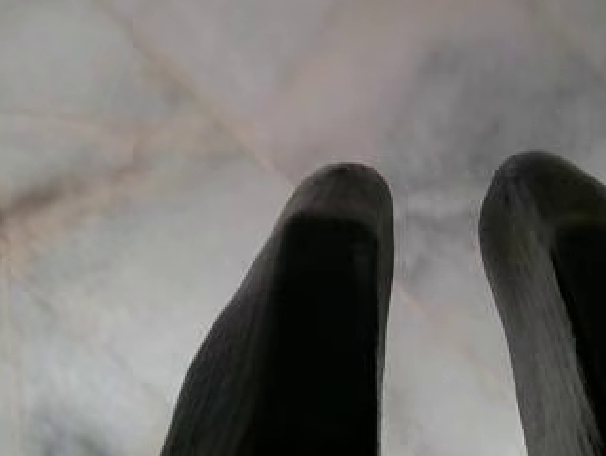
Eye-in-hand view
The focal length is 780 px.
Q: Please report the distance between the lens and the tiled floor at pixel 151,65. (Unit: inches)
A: The tiled floor at pixel 151,65 appears at a camera distance of 27.0 in.
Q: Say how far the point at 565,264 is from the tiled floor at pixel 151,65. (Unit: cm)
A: The vector from the point at 565,264 to the tiled floor at pixel 151,65 has a length of 65.5 cm.
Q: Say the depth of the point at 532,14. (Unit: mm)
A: The range from the camera to the point at 532,14 is 607 mm.
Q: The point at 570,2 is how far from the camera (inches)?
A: From where the picture was taken, the point at 570,2 is about 23.5 in away.
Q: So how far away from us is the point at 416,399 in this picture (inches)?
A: From where the picture was taken, the point at 416,399 is about 26.2 in away.
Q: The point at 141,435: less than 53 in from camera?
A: yes
